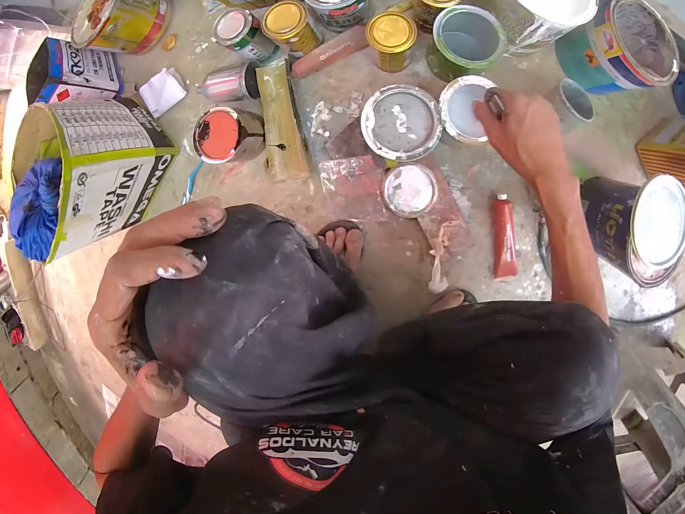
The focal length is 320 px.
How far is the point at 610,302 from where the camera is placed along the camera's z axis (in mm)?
551

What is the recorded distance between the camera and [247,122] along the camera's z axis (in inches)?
19.44

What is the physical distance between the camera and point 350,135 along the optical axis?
535mm

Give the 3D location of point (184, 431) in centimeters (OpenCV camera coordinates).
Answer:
(-60.1, 62.1, 93.4)

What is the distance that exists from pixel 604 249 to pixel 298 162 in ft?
1.919

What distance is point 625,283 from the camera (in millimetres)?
538

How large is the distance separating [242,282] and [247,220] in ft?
0.164

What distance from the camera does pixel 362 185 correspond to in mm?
567

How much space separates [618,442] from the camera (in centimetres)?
51.7

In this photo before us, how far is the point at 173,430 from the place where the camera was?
3.096 feet

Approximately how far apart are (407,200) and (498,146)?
254 millimetres

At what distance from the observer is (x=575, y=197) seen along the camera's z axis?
10.63 inches

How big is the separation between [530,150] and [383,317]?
0.482 meters

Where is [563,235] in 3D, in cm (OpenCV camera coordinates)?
(23.3, -2.7, 27.8)

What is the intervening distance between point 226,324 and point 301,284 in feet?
0.174

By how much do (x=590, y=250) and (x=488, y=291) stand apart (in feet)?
1.126

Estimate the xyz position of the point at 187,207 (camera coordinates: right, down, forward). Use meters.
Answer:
(-0.093, -0.030, 0.172)

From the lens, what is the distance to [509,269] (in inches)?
22.30
